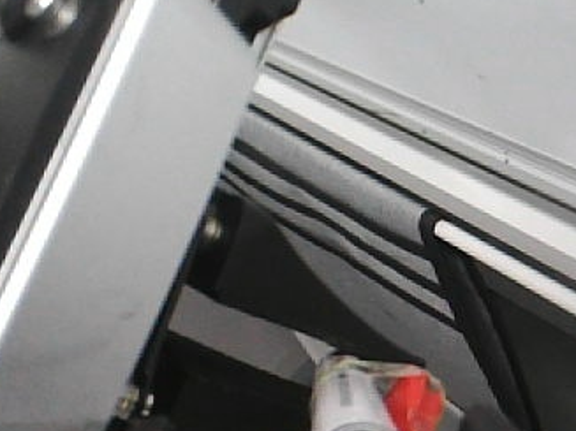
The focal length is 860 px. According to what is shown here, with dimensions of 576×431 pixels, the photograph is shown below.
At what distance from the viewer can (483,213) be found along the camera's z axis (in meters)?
0.401

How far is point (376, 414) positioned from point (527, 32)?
0.182m

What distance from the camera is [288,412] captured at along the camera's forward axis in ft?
0.683

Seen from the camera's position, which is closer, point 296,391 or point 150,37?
point 150,37

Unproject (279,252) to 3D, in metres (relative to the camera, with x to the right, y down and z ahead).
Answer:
(-0.002, 0.009, 0.199)

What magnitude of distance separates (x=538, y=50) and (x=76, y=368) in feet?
0.721

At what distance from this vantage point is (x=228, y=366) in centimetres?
20.1

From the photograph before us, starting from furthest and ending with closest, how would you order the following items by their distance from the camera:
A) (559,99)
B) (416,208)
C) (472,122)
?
(416,208)
(472,122)
(559,99)

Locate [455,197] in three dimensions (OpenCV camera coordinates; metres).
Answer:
(0.081, -0.009, 0.414)

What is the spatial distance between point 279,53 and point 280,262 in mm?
298

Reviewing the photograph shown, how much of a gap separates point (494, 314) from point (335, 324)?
37.0 centimetres

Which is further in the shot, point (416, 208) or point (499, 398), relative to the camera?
point (499, 398)

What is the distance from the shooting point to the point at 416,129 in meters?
0.396

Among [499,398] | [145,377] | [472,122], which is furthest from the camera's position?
[499,398]

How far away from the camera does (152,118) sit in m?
0.113

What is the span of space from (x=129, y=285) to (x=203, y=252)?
0.072m

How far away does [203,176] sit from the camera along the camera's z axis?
122 mm

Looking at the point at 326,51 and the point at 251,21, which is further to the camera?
the point at 326,51

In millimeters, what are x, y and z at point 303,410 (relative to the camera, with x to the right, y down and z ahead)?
(4, 48, 210)

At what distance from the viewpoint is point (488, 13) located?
0.297 m

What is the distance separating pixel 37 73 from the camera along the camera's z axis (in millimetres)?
112

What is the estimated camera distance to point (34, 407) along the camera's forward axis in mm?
112
